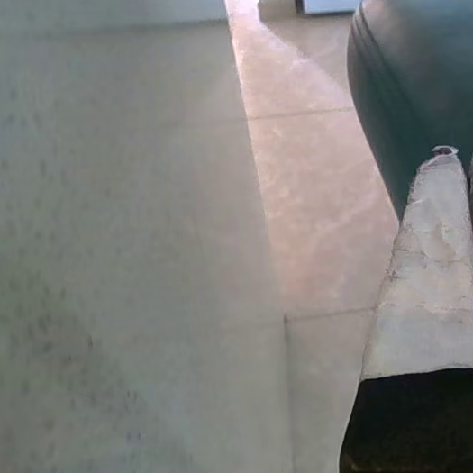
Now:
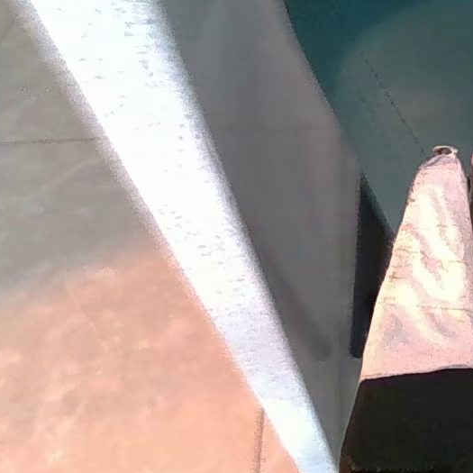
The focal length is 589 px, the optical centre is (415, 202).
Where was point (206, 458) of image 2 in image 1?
out of view
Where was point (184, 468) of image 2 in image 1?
out of view
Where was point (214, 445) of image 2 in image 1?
out of view
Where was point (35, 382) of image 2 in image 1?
out of view
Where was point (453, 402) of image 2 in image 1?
on the gripper
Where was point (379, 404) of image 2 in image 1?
on the gripper
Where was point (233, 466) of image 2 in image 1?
out of view
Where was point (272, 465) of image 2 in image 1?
out of view
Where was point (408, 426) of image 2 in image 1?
on the gripper
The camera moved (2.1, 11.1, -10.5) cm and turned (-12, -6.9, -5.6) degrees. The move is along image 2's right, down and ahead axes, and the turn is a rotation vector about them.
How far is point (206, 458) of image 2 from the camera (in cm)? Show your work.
Match in image 1: out of view, so can't triangulate
Depth: about 71.9 cm
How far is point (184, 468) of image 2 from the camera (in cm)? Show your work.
Match in image 1: out of view, so can't triangulate
Depth: about 71.1 cm
